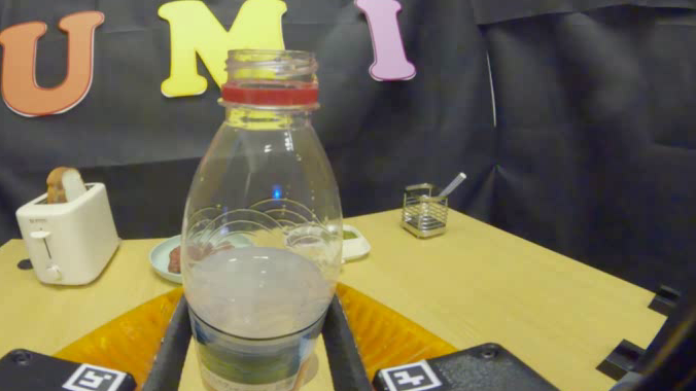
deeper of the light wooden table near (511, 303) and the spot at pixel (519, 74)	the spot at pixel (519, 74)
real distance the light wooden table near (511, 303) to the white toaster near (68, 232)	68cm
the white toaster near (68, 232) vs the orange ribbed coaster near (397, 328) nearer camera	the orange ribbed coaster
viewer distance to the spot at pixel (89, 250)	42cm
